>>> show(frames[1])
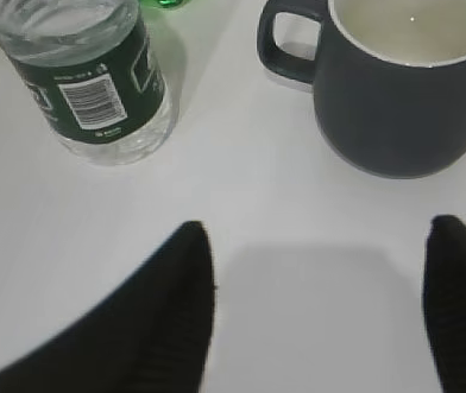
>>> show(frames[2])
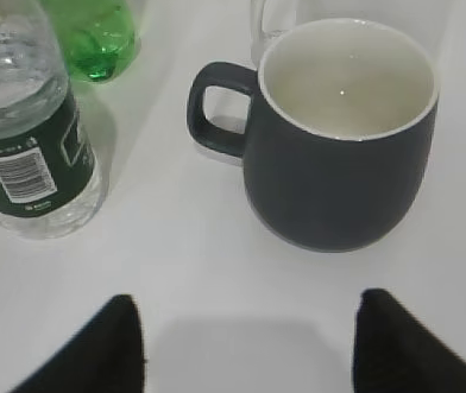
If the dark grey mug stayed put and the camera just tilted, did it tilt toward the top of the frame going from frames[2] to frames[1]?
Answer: no
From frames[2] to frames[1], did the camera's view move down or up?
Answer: down
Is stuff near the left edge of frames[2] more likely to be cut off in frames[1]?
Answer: no
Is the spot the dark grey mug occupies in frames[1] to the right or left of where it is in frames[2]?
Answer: right
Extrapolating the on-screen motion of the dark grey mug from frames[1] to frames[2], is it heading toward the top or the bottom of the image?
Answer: the bottom
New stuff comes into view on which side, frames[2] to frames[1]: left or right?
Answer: left
